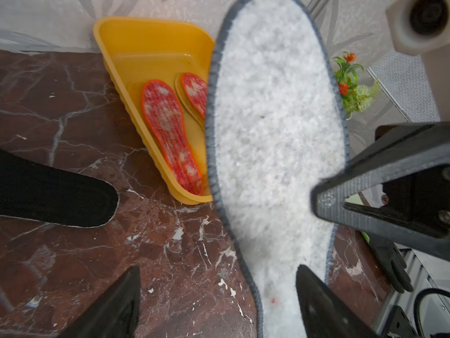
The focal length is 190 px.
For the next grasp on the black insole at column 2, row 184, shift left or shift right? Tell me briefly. From what I can see, left.
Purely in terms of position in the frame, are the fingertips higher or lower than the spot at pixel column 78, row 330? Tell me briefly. The fingertips are higher in the frame.
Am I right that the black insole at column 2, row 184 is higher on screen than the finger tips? Yes.
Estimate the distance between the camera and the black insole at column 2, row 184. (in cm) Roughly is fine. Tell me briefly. Its depth is about 23 cm.
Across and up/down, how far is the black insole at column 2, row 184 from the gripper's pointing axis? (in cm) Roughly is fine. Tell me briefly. Go 27 cm left and 3 cm down.
